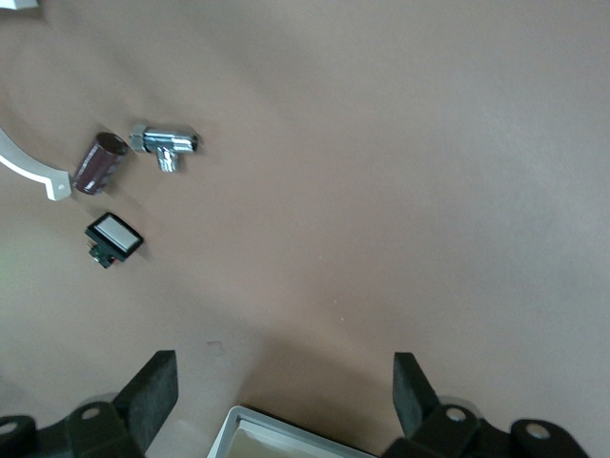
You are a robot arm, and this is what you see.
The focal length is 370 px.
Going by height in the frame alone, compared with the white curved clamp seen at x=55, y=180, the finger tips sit lower.
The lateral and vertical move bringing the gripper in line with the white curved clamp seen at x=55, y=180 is 24.9 centimetres left and 9.7 centimetres up.
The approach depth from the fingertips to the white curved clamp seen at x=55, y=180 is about 22.0 centimetres.
